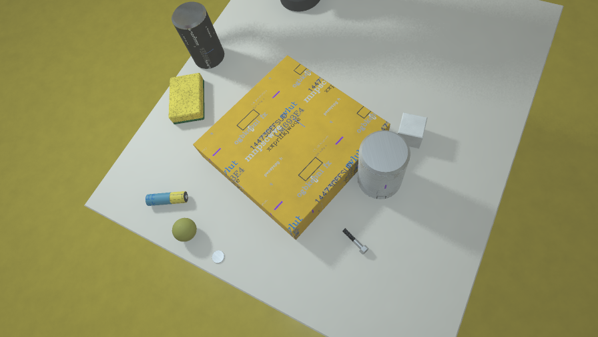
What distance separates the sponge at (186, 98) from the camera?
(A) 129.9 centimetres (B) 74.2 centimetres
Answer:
(B)
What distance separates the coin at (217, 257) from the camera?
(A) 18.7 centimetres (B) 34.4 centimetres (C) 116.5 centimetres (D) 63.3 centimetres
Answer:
(D)
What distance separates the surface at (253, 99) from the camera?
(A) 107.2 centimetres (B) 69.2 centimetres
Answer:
(B)
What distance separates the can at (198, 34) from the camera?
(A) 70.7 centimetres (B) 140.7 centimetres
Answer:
(A)
